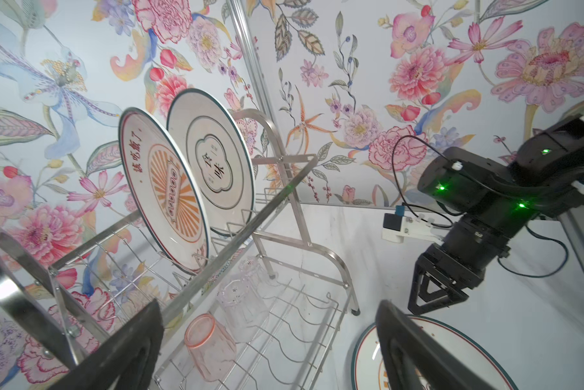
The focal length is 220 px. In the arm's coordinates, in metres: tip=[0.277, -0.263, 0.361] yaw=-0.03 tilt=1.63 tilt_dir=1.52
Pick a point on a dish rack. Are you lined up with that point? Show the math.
Dish rack: at (297, 363)
Where the gripper would land, going straight down: below the picture
Error right in the picture ≈ -0.059 m
Error up in the picture ≈ 0.186 m
Picture right, in the arm's axes = (cos(yaw), sin(yaw)) = (cos(-0.03), sin(-0.03)) = (1.000, -0.030)
Picture up, in the arm's axes = (-sin(yaw), cos(yaw)) = (0.030, 1.000)
Move = error right · picture right + error up · picture up = -0.059 · (1.000, -0.030) + 0.186 · (0.030, 1.000) = (-0.053, 0.188) m
Target = tip + move = (0.277, -0.263) + (-0.053, 0.188) = (0.224, -0.075) m
Distance to move = √((-0.053)² + 0.188²) = 0.195 m
Lined up (within 0.02 m)? 0.195 ≥ 0.02, so no
